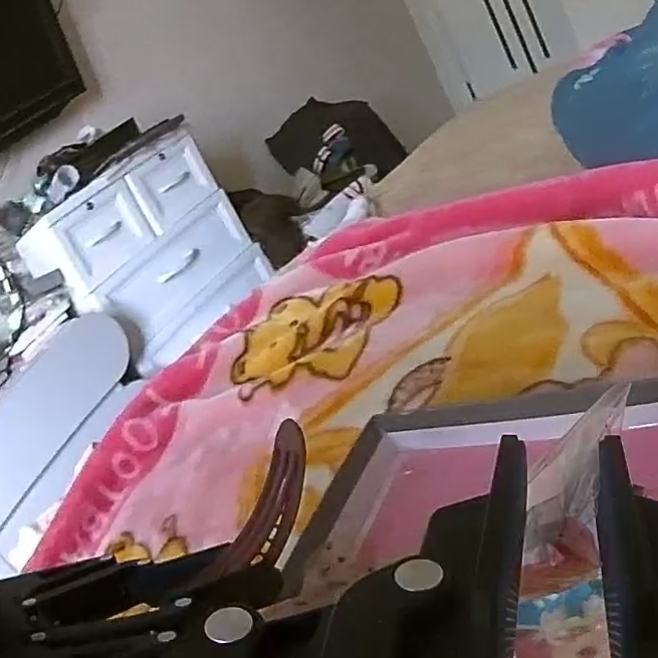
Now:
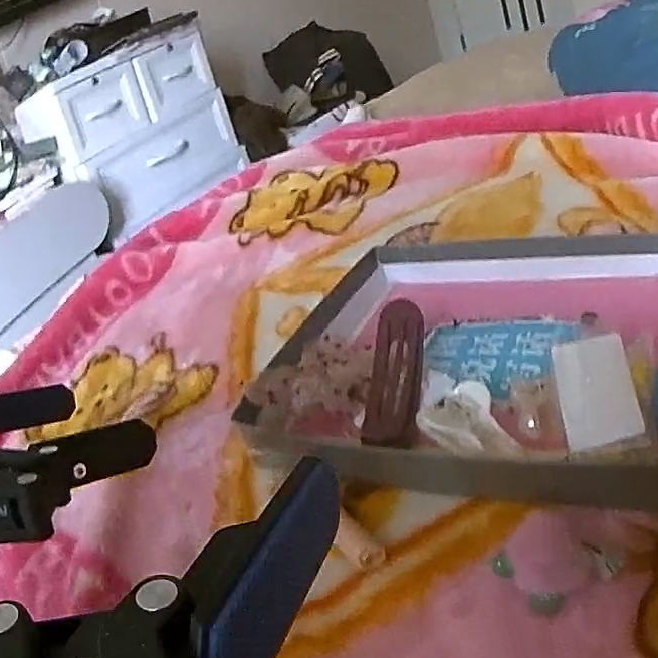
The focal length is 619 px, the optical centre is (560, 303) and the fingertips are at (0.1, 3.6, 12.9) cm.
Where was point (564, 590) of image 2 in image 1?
out of view
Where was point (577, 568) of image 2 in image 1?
out of view
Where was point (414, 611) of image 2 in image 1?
out of view
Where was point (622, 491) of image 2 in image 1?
out of view
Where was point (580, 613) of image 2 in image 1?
out of view
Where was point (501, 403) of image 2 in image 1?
[535, 633]
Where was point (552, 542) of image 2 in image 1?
out of view
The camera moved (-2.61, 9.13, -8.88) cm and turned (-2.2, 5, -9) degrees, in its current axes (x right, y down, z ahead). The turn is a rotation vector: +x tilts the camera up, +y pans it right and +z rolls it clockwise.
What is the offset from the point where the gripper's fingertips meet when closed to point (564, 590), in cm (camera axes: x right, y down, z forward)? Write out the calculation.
In image 1: out of view, so can't triangulate
Estimated depth ≈ 26.5 cm
Right of the camera ≈ 0.2 cm
Down from the camera ≈ 13.3 cm
Offset = (right, down, depth) - fingertips = (0.2, 13.3, 26.5) - (0.1, 3.6, 12.9) = (0.1, 9.7, 13.6) cm
Is that point where the fingertips would close? no
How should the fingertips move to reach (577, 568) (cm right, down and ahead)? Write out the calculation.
In image 1: out of view, so can't triangulate
Estimated depth ≈ 27.3 cm
Right of the camera ≈ 0.8 cm
Down from the camera ≈ 12.5 cm
Offset = (right, down, depth) - fingertips = (0.8, 12.5, 27.3) - (0.1, 3.6, 12.9) = (0.7, 8.9, 14.4) cm
Is that point where the fingertips would close? no
